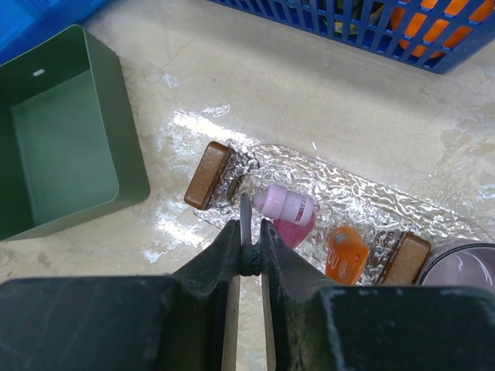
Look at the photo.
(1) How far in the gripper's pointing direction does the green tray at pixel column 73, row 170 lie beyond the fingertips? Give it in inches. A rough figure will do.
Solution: 7 inches
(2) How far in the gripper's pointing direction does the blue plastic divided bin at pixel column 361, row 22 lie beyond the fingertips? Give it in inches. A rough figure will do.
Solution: 8 inches
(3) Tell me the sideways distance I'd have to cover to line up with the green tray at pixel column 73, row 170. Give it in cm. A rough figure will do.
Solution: left by 23 centimeters
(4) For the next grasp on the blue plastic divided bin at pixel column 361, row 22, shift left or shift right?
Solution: right
